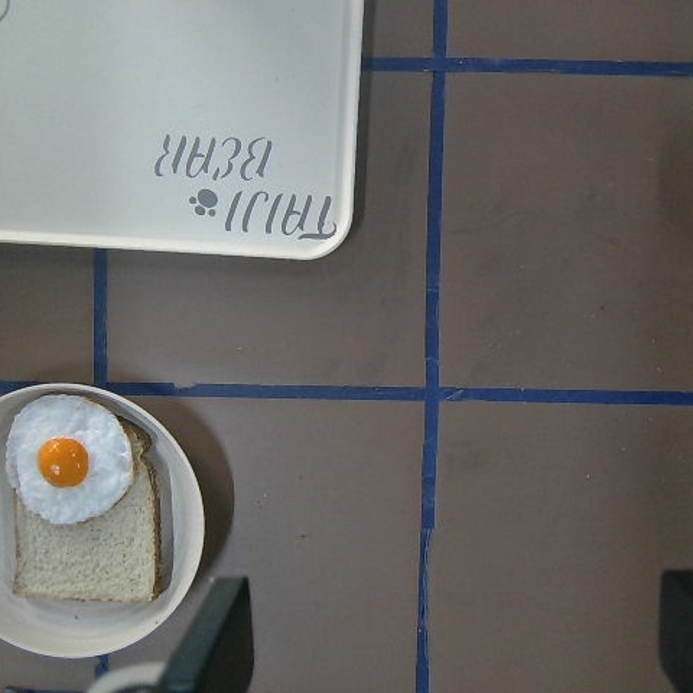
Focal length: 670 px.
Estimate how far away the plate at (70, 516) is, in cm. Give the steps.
True span ~ 20.5 cm
Opposite edges: (70, 384), (70, 657)
Span in pixels = 657 - 384 = 273 px
Depth = focal length * true span / span in pixels = 670 * 20.5 / 273 = 50.3 cm
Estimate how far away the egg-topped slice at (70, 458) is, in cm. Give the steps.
True span ~ 9.1 cm
Opposite edges: (70, 396), (70, 523)
Span in pixels = 523 - 396 = 127 px
Depth = focal length * true span / span in pixels = 670 * 9.1 / 127 = 48.0 cm
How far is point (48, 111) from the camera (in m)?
0.484
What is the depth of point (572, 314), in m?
0.495
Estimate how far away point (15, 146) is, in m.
0.486
